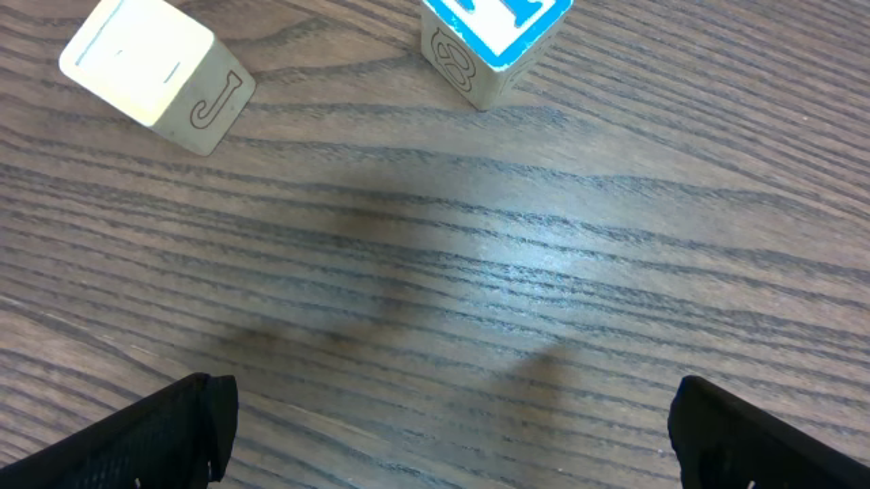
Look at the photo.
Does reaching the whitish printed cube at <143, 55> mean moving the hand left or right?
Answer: left
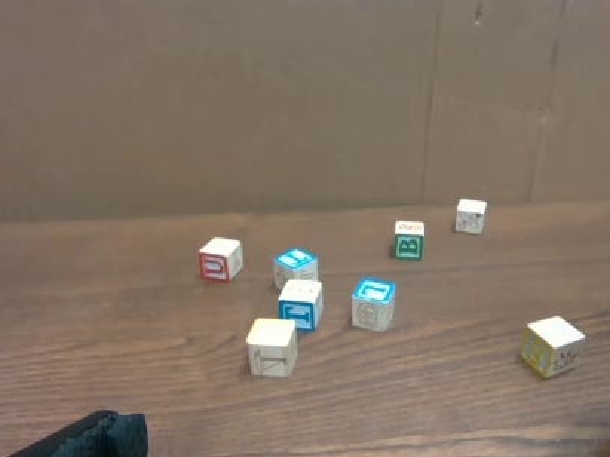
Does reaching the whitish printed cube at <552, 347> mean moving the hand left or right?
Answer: right
